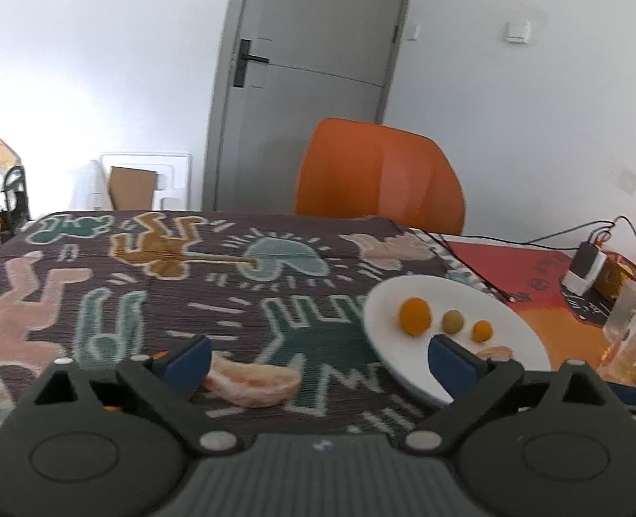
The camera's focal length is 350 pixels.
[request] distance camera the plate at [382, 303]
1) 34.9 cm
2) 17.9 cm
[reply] 1
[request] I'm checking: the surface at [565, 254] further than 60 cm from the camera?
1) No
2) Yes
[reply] 2
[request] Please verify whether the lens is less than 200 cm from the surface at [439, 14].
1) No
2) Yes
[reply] 2
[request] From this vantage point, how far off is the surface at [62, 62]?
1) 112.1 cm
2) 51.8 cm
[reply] 1
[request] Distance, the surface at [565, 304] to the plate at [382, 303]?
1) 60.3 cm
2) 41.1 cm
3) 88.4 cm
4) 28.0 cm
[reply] 2
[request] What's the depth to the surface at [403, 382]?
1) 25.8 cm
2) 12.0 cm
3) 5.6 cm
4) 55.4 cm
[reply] 1
